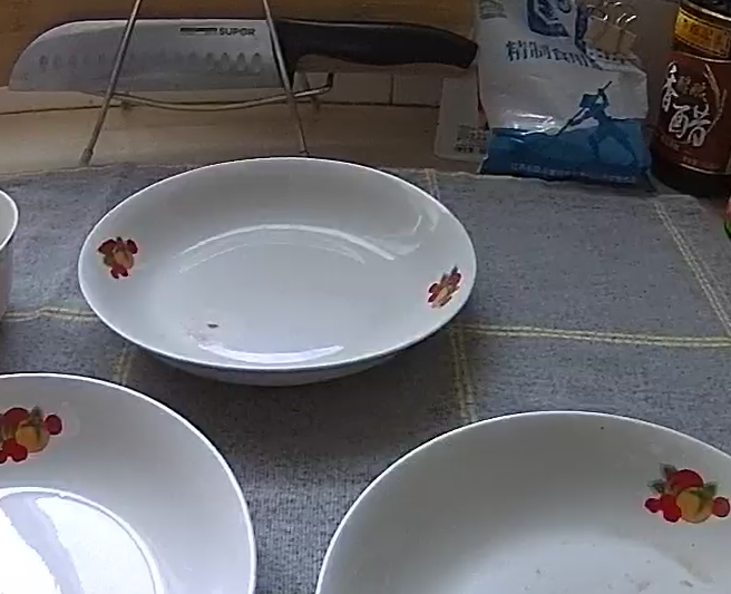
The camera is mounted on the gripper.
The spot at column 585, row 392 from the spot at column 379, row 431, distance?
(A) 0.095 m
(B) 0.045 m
A
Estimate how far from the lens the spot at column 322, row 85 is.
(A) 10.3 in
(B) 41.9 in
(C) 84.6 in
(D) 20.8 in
D
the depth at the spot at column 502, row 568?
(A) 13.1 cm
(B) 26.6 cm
B
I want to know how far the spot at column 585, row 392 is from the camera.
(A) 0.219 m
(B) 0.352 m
B
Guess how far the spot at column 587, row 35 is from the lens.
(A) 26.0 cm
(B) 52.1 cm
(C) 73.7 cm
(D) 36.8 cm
B
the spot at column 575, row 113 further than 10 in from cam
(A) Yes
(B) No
A
